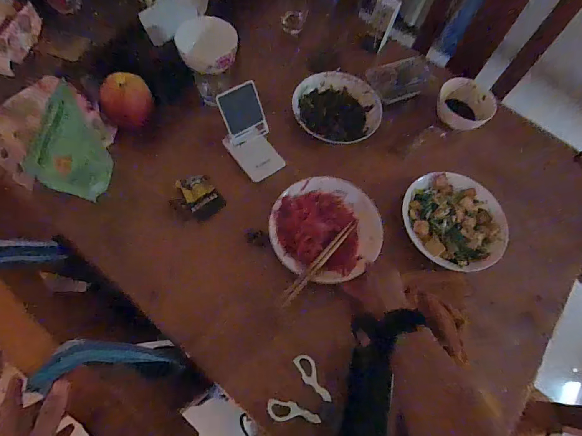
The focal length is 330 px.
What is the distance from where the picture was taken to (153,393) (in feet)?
1.445

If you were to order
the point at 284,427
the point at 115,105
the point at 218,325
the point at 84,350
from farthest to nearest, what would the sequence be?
1. the point at 115,105
2. the point at 218,325
3. the point at 284,427
4. the point at 84,350

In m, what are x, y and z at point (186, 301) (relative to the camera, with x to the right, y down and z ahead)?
(-0.179, 0.143, 0.568)

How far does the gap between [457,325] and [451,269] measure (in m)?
0.098

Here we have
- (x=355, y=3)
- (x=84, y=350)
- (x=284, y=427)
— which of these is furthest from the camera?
(x=355, y=3)

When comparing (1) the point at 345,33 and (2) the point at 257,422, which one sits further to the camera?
(1) the point at 345,33

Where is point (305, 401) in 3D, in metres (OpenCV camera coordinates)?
(0.022, 0.285, 0.515)

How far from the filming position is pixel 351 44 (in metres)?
0.833

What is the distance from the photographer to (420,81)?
29.60 inches

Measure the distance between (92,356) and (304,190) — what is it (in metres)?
0.420

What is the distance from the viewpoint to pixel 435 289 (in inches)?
23.16

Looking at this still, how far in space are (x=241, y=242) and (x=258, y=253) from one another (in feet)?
0.122

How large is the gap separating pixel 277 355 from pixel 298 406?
79 mm

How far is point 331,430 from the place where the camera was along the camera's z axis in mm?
493

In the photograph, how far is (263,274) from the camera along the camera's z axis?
592 mm

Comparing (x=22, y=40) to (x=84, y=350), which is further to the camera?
(x=22, y=40)

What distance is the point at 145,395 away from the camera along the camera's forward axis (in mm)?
432

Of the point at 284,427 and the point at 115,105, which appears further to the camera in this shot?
the point at 115,105

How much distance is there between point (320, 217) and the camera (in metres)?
0.616

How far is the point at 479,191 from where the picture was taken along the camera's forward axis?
0.667m

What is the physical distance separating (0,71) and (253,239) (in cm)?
53.2

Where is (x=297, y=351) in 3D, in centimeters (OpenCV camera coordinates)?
(1.1, 21.9, 54.6)

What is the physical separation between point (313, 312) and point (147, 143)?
0.475 metres
